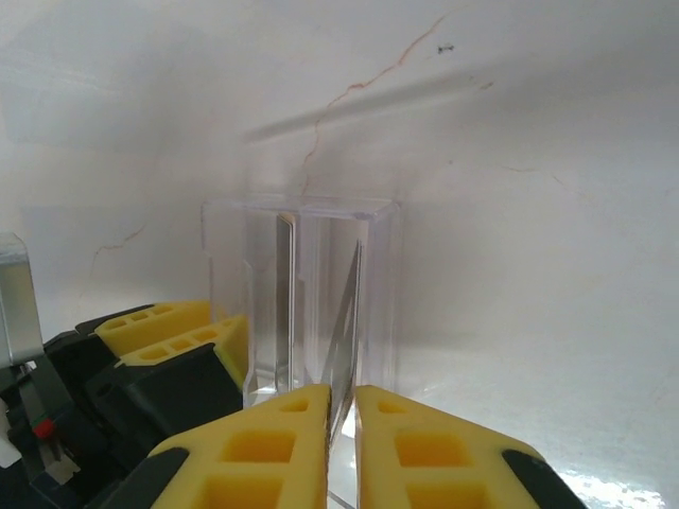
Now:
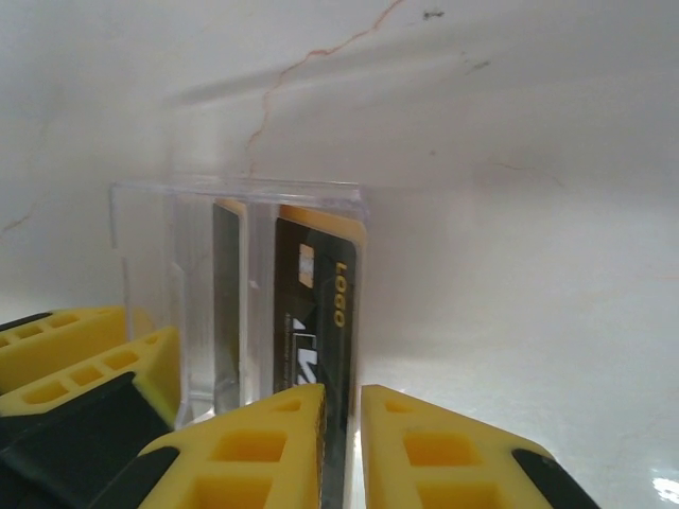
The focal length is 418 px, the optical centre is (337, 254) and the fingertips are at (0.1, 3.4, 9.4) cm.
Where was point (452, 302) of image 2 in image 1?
[473, 294]
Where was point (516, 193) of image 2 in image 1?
[522, 191]
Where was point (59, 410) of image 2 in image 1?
[163, 365]
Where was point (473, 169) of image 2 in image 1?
[485, 173]
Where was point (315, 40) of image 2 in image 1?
[354, 77]
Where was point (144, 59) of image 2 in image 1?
[226, 105]
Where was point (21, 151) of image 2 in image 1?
[138, 179]
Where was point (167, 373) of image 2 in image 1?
[238, 345]
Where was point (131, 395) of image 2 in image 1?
[212, 358]
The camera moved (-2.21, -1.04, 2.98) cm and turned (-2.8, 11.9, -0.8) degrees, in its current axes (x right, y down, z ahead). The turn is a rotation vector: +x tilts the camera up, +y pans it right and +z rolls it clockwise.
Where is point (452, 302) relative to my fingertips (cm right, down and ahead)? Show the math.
Match in image 1: (473, 294)
Lens distortion: small
With the camera's turn undone = (473, 294) rotated by (2.8, -11.9, 0.8) degrees = (381, 273)
Parallax in x = 381 - 452 = -71 px
Pixels from centre = 381 - 337 = 44 px
Depth = (focal length * move right - pixels from centre * move ahead) / parallax = (418 * (-2.21) - 44 * 2.98) / (-71) = (-923.78 - 131.12) / (-71) = -1054.9 / (-71) = 14.9 cm
Right of the camera = (x - centre x) * depth / focal length = (452 - 337) * 14.9 / 418 = 4.1 cm
Down from the camera = (y - centre y) * depth / focal length = (302 - 254) * 14.9 / 418 = 1.7 cm
From the fingertips = (right, down, depth) - fingertips = (4.1, 1.7, 14.9) - (0.1, 3.4, 9.4) = (4.0, -1.7, 5.5) cm
Between the fingers? no
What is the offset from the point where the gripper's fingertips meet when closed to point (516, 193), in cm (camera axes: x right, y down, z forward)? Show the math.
Match in image 1: (522, 191)
Lens distortion: small
With the camera's turn undone = (522, 191) rotated by (2.8, -11.9, 0.8) degrees = (428, 177)
Parallax in x = 428 - 516 = -88 px
Pixels from centre = 428 - 337 = 91 px
Depth = (focal length * move right - pixels from centre * move ahead) / parallax = (418 * (-2.21) - 91 * 2.98) / (-88) = (-923.78 - 271.18) / (-88) = -1194.96 / (-88) = 13.6 cm
Right of the camera = (x - centre x) * depth / focal length = (516 - 337) * 13.6 / 418 = 5.8 cm
Down from the camera = (y - centre y) * depth / focal length = (193 - 254) * 13.6 / 418 = -2.0 cm
From the fingertips = (right, down, depth) - fingertips = (5.8, -2.0, 13.6) - (0.1, 3.4, 9.4) = (5.7, -5.4, 4.2) cm
Between the fingers? no
